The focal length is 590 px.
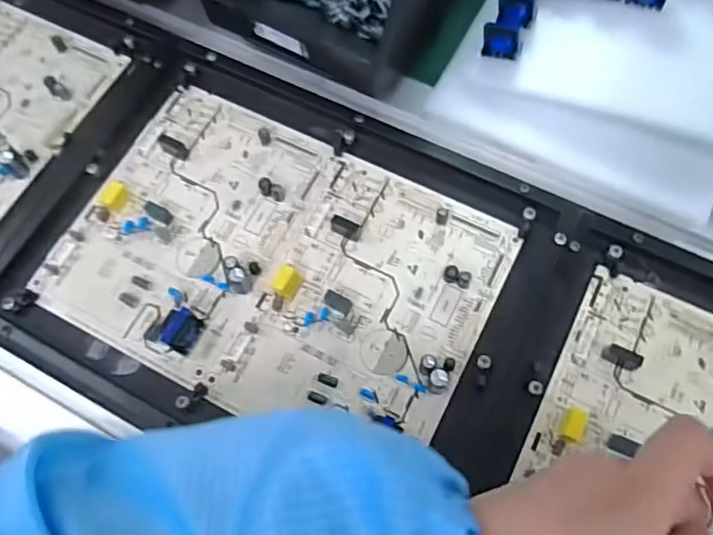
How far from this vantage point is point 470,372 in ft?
1.235

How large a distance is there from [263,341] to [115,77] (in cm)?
25.1

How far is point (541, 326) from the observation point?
384 millimetres

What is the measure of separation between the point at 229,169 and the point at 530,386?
260mm

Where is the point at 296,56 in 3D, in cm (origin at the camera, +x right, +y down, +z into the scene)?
(-4.2, -14.8, 41.5)

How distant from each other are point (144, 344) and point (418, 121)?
24.8 centimetres

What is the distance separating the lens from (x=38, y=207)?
428 mm

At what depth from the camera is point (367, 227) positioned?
1.378 ft

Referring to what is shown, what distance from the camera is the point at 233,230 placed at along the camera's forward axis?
42.2cm

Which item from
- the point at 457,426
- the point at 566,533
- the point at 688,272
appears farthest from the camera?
the point at 688,272

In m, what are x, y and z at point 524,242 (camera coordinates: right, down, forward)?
(0.116, -0.017, 0.410)

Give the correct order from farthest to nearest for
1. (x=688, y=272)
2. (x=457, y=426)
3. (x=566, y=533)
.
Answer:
(x=688, y=272) > (x=457, y=426) > (x=566, y=533)

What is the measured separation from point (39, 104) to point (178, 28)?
12.5 cm

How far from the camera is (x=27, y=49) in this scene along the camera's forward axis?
0.485 m

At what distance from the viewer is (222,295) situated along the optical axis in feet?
1.323

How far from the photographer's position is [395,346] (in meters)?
0.388

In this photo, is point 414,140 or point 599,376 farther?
point 414,140

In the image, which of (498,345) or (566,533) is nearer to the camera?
(566,533)

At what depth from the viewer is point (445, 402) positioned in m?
0.372

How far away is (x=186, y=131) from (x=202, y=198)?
6.1 centimetres

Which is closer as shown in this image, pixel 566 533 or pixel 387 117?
pixel 566 533

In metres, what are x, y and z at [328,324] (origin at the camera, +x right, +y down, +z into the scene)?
(-0.019, 0.038, 0.393)

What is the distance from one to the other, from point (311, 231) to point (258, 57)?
15.5 centimetres
